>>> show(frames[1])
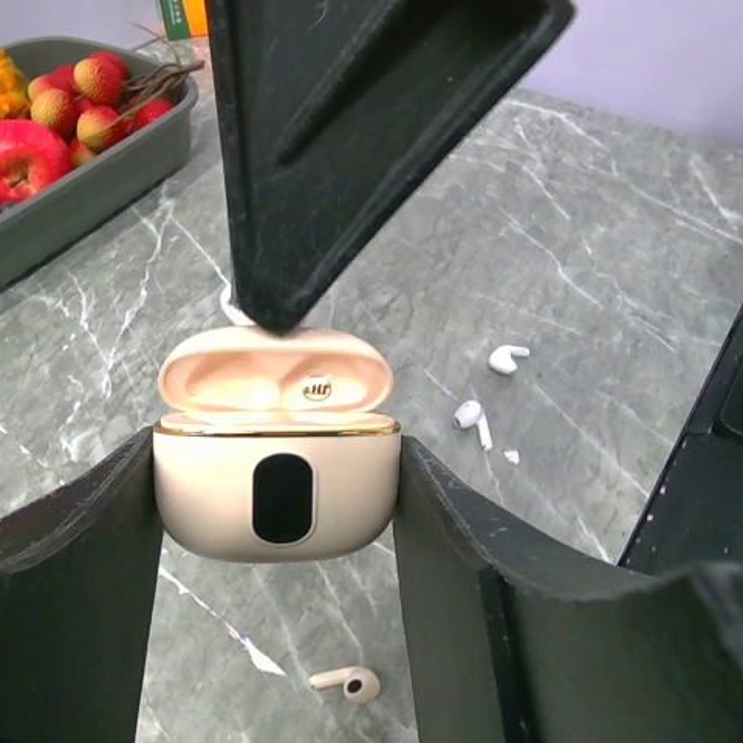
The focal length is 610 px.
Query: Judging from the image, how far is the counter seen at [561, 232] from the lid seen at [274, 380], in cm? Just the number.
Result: 42.1
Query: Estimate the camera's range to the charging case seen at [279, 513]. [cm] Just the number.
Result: 12.2
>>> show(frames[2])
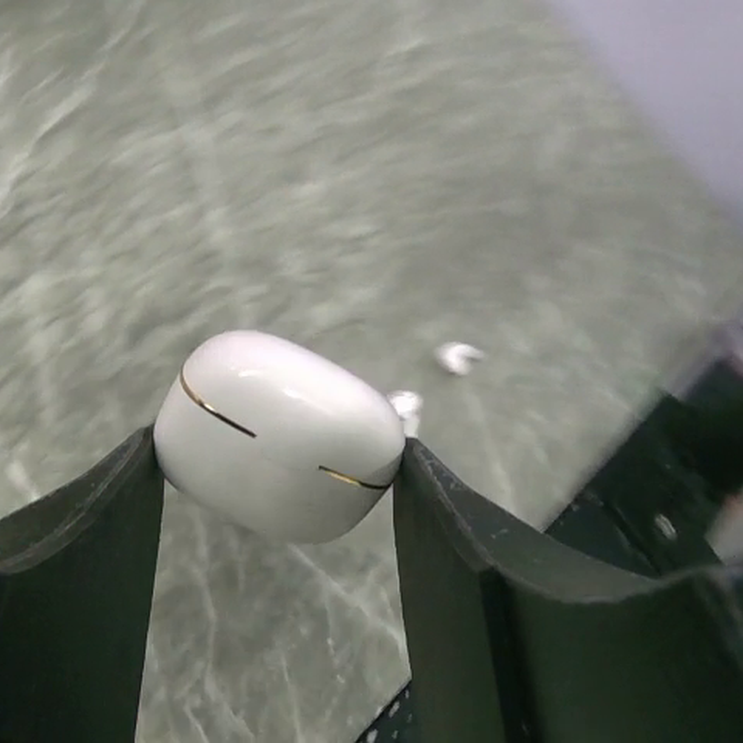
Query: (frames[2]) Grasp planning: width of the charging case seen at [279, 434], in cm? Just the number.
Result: 5.2
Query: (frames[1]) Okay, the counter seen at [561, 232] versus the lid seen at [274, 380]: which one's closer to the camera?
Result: lid
